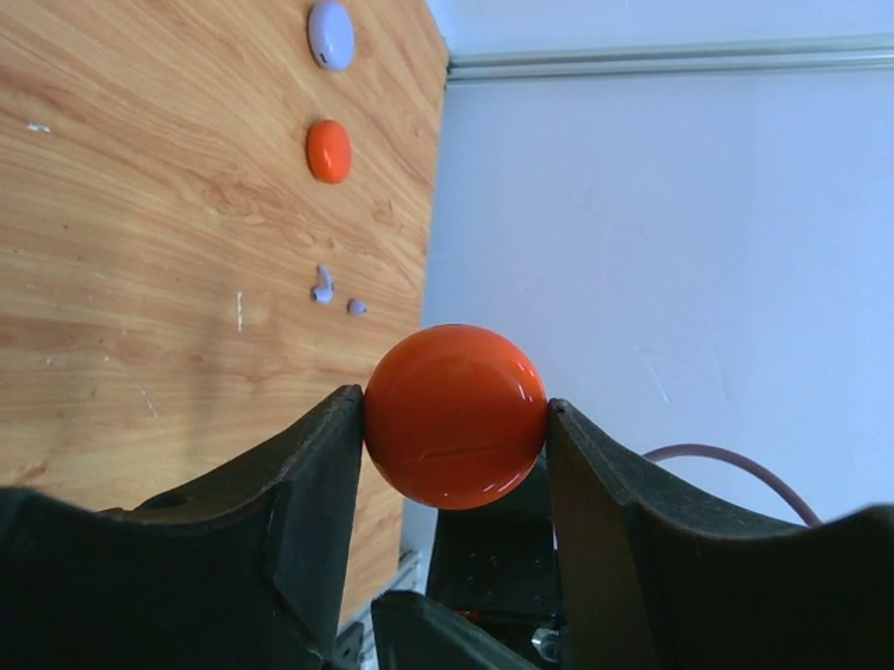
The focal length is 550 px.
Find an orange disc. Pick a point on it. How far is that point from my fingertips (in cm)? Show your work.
Where the fingertips would meet: pixel (452, 407), depth: about 14.9 cm
Orange disc: pixel (454, 405), depth: about 13.4 cm
Forward = object depth - fingertip depth = 13.4 - 14.9 = -1.5 cm
Right of the fingertips: about 0.1 cm
Down from the fingertips: about -0.2 cm
Straight-line distance = sqrt(forward^2 + right^2 + down^2) = sqrt((-1.5)^2 + 0.1^2 + (-0.2)^2) = 1.5 cm
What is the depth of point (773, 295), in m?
0.71
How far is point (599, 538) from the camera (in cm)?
9.1
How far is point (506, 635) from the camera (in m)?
0.20
